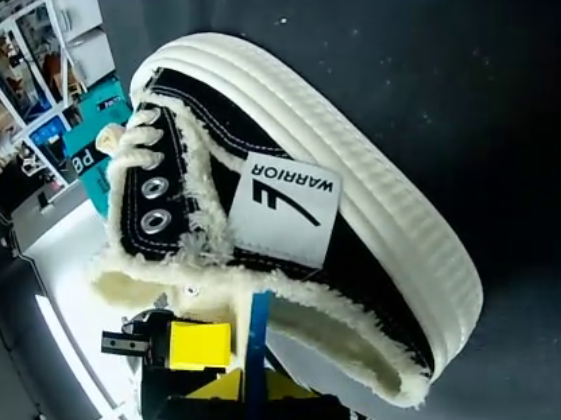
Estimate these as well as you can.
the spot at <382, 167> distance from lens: 4 inches
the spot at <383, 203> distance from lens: 4 inches
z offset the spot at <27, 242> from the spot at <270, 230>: 80 inches
